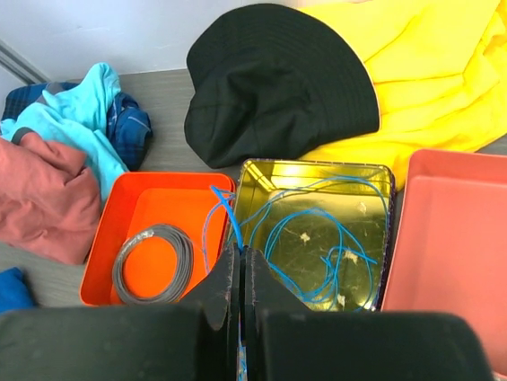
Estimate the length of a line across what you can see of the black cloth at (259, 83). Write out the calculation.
Physical size ≈ 20.8 cm
Edges: (196, 91), (365, 70)
Size in the image = √((365 − 196)² + (91 − 70)²) = 170 px
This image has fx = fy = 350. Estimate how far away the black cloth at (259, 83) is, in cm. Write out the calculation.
Depth = focal length × physical size ÷ size in the image = 350 × 20.8 ÷ 170 = 42.8 cm
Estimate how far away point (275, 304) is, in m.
0.085
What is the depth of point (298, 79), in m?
0.420
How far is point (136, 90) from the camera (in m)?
0.616
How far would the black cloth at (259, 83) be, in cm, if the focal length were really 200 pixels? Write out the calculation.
Depth = focal length × physical size ÷ size in the image = 200 × 20.8 ÷ 170 = 24.5 cm
